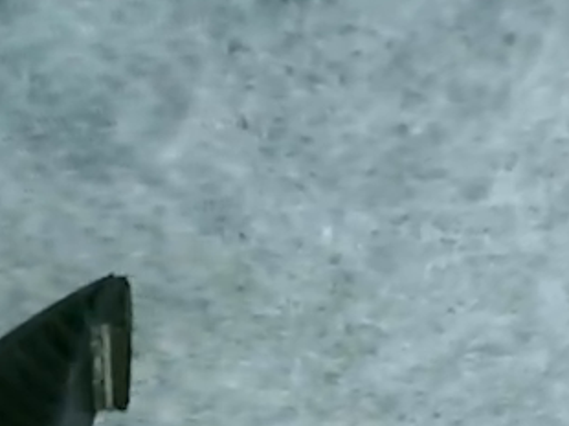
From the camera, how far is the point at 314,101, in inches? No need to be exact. 5 in
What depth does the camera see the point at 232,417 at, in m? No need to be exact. 0.17 m
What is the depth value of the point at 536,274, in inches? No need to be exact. 6 in
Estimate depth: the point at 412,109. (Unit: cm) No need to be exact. 13 cm
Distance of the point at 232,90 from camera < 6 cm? no
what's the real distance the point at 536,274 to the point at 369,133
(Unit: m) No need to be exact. 0.04 m
